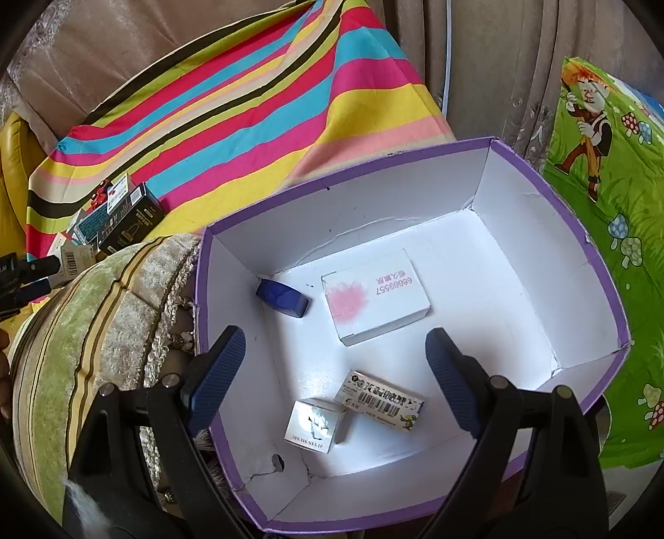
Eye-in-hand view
How far off is the spot at pixel (457, 273) from whoever took this picture? [inches]
10.2 inches
Which is farther out, the spot at pixel (540, 319) or the spot at pixel (164, 373)?
the spot at pixel (540, 319)
Straight-line distance, the spot at pixel (246, 377) to the spot at pixel (540, 319)? [inches]
11.9 inches
